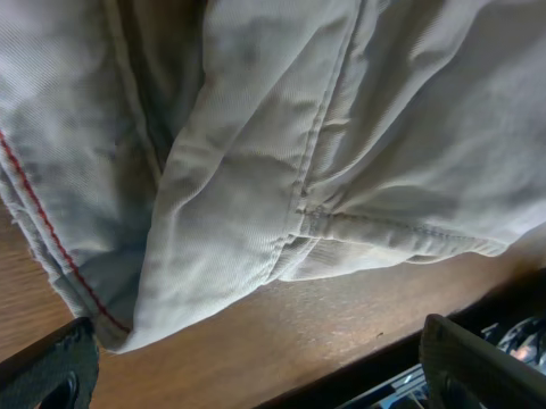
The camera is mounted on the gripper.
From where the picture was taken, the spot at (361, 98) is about 11 cm away.
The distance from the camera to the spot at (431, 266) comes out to 24 cm.
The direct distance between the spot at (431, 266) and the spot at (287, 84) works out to 19 cm.
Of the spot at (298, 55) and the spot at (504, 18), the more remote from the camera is the spot at (504, 18).
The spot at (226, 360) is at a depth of 19 cm.
